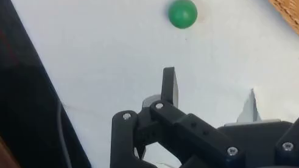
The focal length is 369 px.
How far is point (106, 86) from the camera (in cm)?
70.2
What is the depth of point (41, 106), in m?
1.505
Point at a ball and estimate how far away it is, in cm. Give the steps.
Pixel: (182, 12)
Edge pixels: (174, 0), (190, 26)
Apparent span = √((190 - 174)² + (26 - 0)²) = 31 px
Real span ≈ 4.4 cm
Depth = focal length × real span / apparent span = 369 × 4.4 / 31 = 52.4 cm
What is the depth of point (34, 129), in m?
1.433
